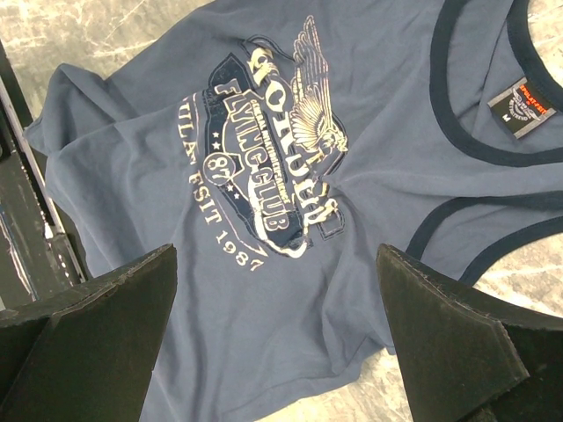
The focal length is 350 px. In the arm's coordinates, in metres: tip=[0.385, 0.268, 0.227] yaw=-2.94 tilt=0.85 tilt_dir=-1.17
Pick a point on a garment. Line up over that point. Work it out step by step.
Garment: pixel (282, 138)
Spot straight below the gripper: (330, 218)
Error right in the image: about -0.051 m
Error up in the image: about 0.082 m
Image right, in the arm's axes = (cos(yaw), sin(yaw)) = (cos(-2.94), sin(-2.94)) = (-0.980, -0.200)
Image up, in the arm's axes = (-sin(yaw), cos(yaw)) = (0.200, -0.980)
Move = error right * image right + error up * image up = -0.051 * (-0.980, -0.200) + 0.082 * (0.200, -0.980) = (0.066, -0.070) m
Target = tip + move = (0.385, 0.268) + (0.066, -0.070) = (0.451, 0.198) m
Length of the move = sqrt(0.066^2 + (-0.070)^2) = 0.096 m
Already lined up (within 0.02 m)? 0.096 >= 0.02, so no
